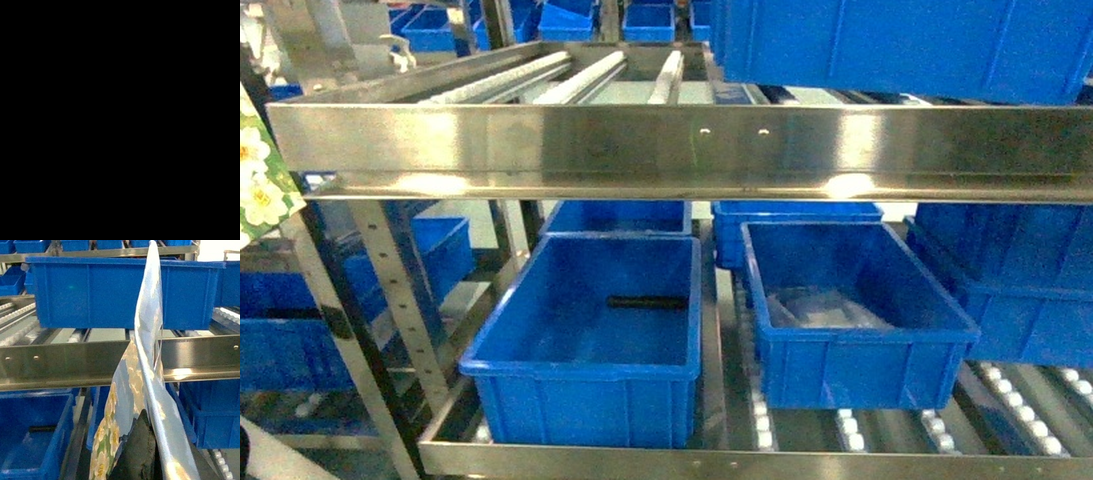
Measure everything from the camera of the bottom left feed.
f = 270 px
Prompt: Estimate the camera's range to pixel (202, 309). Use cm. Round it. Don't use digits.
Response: sixty-eight centimetres

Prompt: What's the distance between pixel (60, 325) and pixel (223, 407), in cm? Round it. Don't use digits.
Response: sixty-seven centimetres

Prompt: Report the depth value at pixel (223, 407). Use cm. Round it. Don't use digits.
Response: one hundred one centimetres

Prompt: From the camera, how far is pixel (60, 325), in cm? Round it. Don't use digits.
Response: seventy-one centimetres

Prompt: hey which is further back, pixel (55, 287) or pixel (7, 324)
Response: pixel (7, 324)

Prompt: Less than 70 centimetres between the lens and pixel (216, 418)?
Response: no

